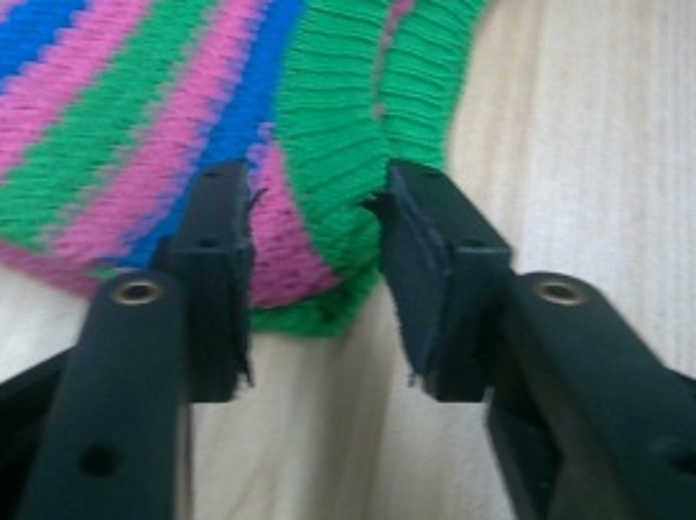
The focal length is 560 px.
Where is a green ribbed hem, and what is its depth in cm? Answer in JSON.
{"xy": [340, 144], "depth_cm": 12.7}
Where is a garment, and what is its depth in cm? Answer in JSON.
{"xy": [182, 39], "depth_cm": 14.0}
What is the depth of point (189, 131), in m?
0.128
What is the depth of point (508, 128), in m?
0.142
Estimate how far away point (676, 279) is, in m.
0.122
